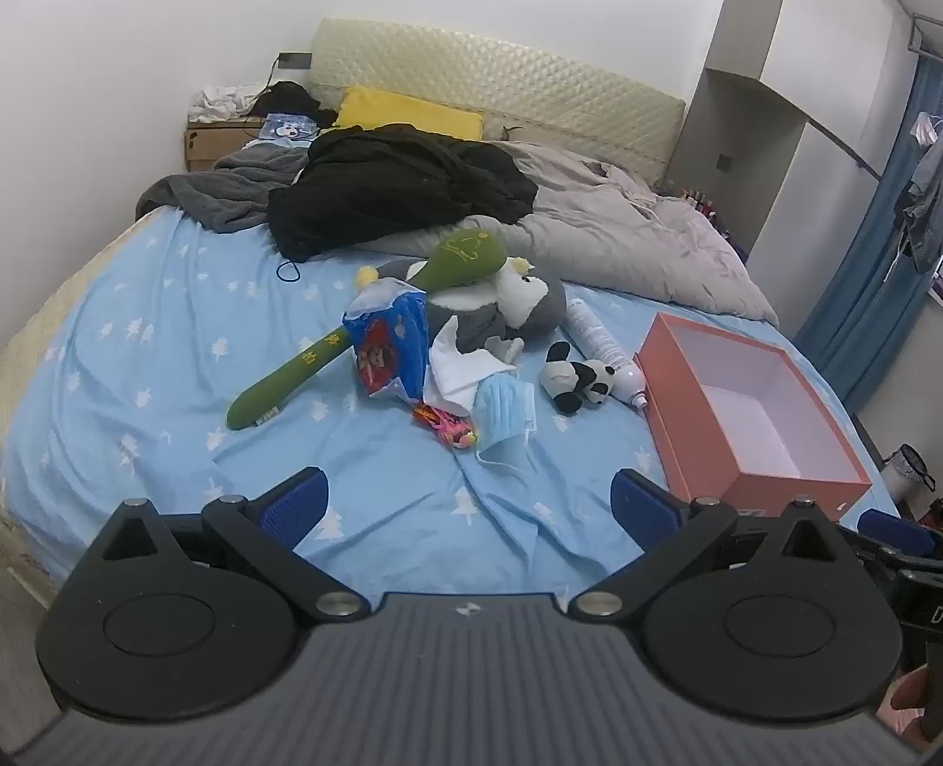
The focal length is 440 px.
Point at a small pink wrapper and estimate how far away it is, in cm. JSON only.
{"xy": [450, 428], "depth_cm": 49.9}
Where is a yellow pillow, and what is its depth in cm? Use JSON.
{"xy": [406, 112], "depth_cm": 165.7}
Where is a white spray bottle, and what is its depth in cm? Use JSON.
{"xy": [602, 348], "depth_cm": 67.1}
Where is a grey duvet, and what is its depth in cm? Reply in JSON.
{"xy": [619, 236], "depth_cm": 92.4}
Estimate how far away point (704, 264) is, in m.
1.143
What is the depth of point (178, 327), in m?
0.541
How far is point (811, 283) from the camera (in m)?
1.943
